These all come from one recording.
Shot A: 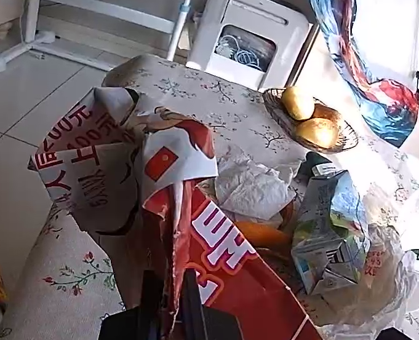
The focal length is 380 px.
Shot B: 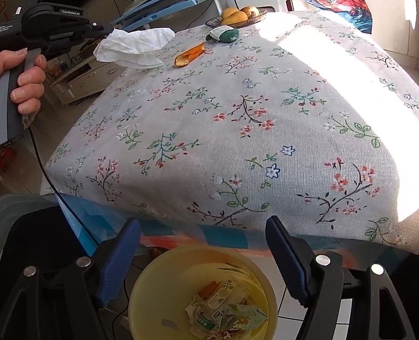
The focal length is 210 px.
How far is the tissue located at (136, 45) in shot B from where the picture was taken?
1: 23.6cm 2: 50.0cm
1
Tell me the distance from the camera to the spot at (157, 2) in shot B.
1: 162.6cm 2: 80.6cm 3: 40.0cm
2
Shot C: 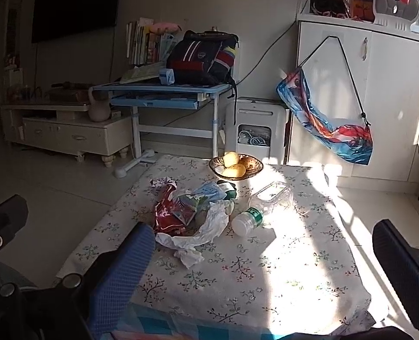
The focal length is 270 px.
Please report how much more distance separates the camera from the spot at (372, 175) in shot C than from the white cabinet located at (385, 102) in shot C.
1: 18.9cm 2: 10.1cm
1
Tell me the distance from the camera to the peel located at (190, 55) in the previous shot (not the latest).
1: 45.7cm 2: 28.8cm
2
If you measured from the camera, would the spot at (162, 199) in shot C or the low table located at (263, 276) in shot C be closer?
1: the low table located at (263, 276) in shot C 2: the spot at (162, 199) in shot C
1
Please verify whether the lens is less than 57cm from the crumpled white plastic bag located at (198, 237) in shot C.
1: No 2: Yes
2
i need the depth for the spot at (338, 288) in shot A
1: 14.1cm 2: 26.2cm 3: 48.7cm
2
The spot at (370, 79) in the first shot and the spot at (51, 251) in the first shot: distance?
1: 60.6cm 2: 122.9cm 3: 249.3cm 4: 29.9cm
2
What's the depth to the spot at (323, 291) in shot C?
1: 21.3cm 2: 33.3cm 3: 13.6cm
2
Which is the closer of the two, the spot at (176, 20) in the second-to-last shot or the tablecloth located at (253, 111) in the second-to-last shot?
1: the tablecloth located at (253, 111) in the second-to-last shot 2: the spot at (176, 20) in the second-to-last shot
1
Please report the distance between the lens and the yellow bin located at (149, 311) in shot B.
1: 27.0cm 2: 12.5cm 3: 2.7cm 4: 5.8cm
1
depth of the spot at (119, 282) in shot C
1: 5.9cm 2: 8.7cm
2
